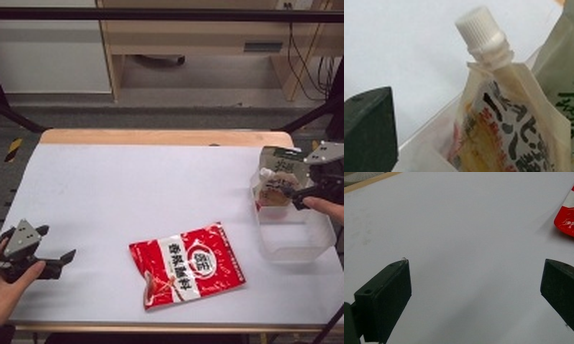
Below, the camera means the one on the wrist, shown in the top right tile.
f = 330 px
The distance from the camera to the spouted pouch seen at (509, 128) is 183 millimeters.
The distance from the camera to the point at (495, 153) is 202 millimeters.
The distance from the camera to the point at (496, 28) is 149 millimeters.
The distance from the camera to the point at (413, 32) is 335 millimeters.
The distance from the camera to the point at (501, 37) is 149 millimeters.
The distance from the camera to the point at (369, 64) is 310 millimeters.
